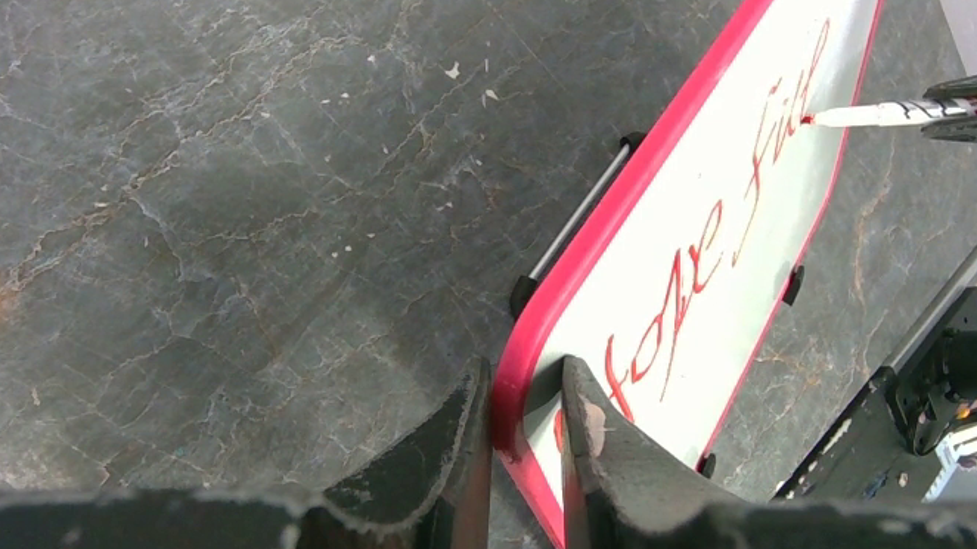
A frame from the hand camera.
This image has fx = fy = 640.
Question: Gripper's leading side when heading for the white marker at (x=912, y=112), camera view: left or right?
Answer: right

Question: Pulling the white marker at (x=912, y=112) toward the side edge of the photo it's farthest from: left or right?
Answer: left

